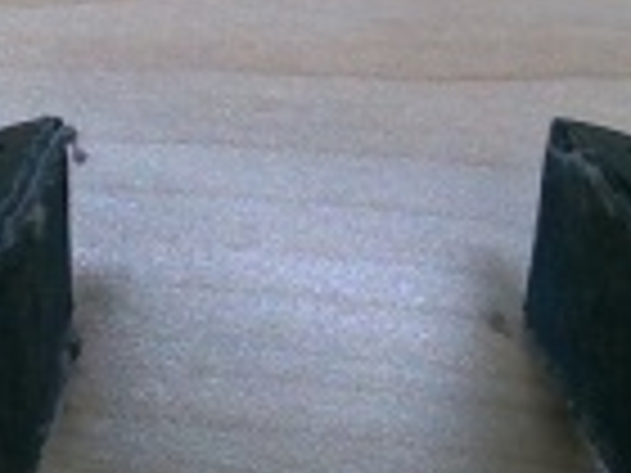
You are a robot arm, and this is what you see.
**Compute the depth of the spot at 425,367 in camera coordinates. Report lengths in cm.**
approximately 11 cm

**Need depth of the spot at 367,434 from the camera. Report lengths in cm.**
approximately 11 cm

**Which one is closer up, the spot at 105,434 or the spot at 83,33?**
the spot at 105,434

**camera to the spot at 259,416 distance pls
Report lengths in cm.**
approximately 11 cm

